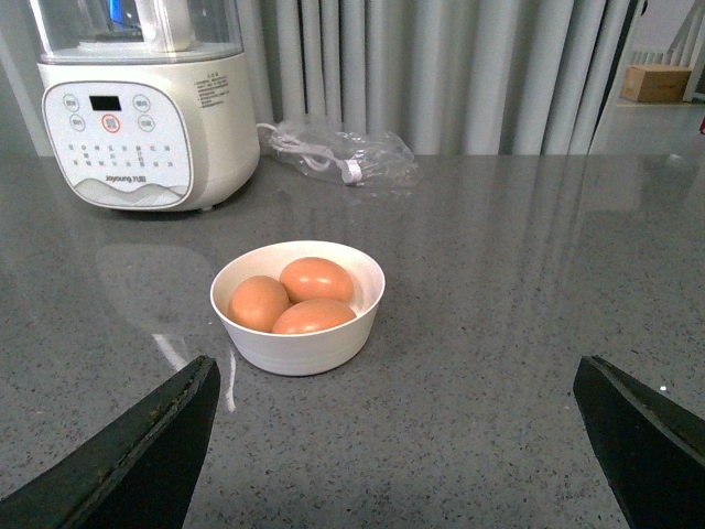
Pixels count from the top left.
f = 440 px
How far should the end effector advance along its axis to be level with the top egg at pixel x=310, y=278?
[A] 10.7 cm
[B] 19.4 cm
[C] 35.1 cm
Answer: B
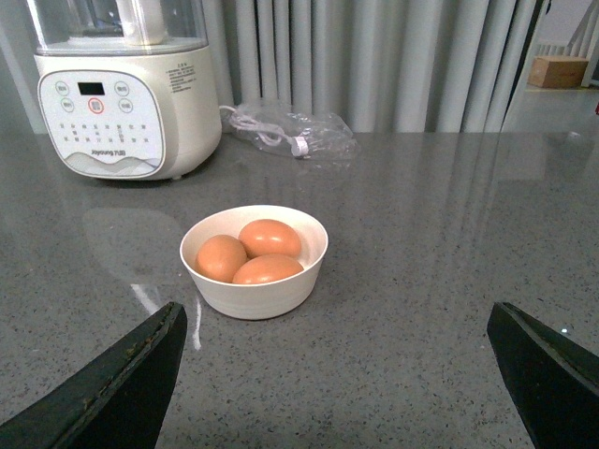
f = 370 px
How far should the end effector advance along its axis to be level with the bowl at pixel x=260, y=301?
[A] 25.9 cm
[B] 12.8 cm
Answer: B
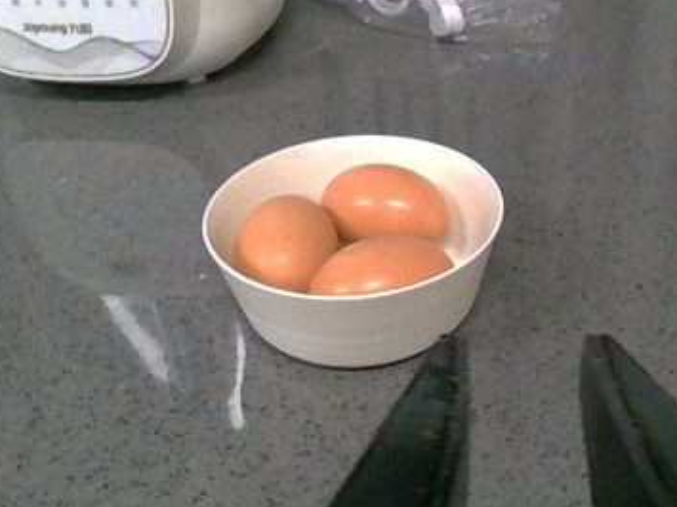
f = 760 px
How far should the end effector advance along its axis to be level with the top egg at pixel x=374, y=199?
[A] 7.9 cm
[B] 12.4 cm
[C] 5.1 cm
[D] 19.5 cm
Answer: D
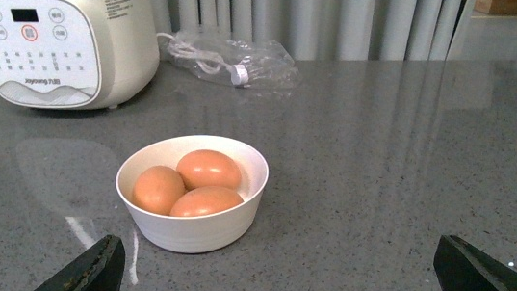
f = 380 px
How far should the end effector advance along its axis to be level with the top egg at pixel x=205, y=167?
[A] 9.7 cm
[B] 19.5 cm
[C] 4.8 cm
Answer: B
